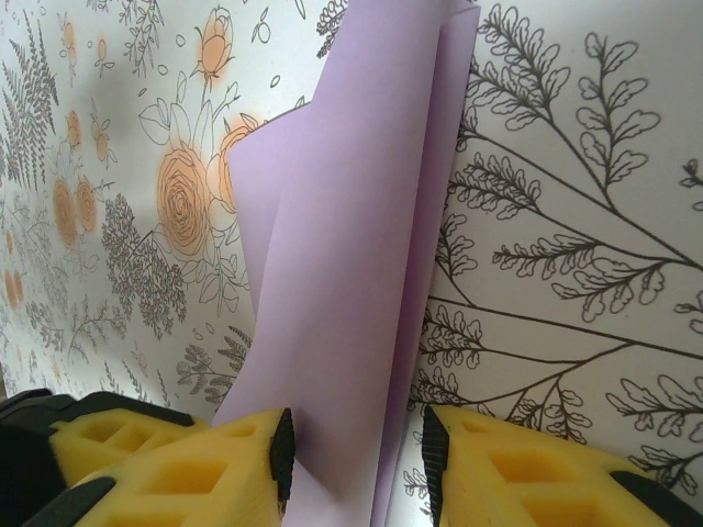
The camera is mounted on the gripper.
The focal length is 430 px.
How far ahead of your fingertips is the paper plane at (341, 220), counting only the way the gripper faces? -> roughly 0.013 m
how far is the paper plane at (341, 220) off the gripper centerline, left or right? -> 0.004 m to the left
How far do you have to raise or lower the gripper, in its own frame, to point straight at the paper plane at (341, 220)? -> 0.043 m up
